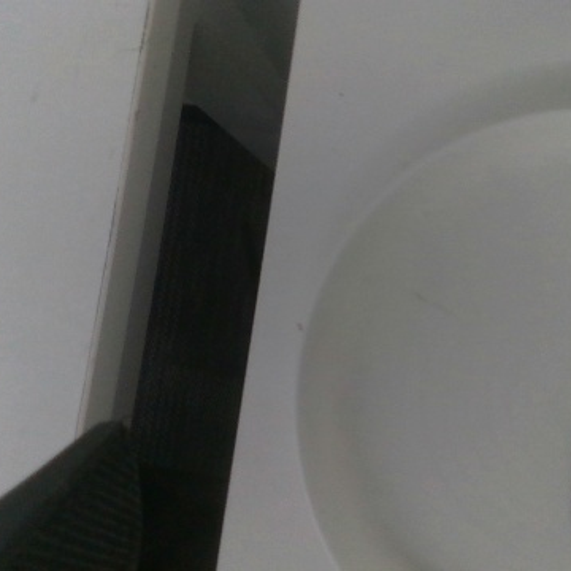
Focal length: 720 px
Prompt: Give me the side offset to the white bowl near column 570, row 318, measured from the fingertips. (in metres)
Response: right: 0.077 m

